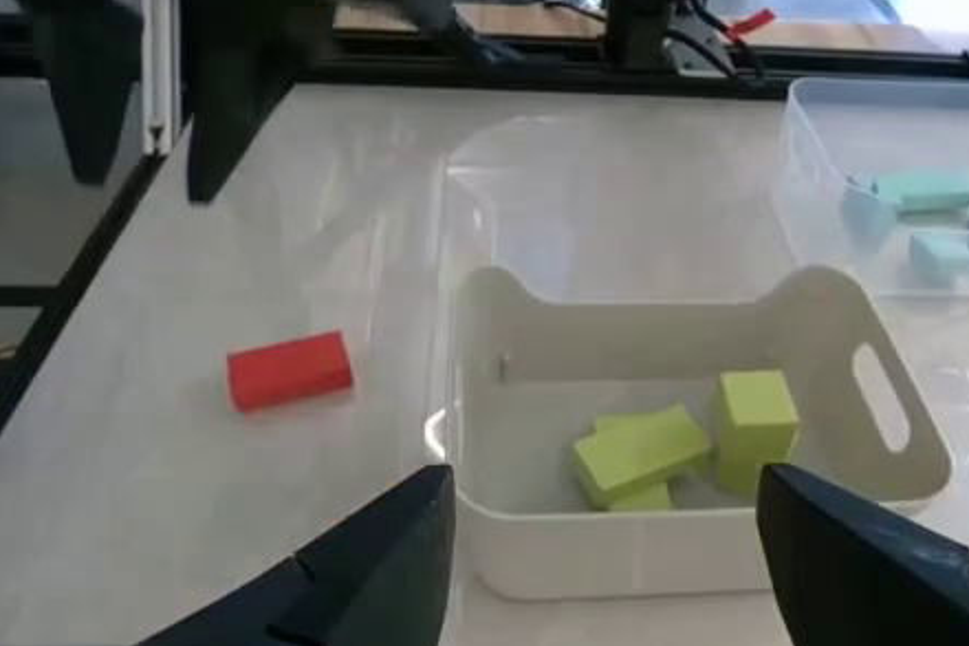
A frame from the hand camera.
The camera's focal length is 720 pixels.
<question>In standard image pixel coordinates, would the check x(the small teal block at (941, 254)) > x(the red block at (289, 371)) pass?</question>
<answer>Yes</answer>
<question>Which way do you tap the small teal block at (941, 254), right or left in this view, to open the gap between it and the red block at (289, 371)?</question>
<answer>Right</answer>
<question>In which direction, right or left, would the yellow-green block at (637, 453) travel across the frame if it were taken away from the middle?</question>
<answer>Right</answer>
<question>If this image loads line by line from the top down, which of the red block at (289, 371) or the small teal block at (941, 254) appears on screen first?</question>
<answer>The small teal block</answer>
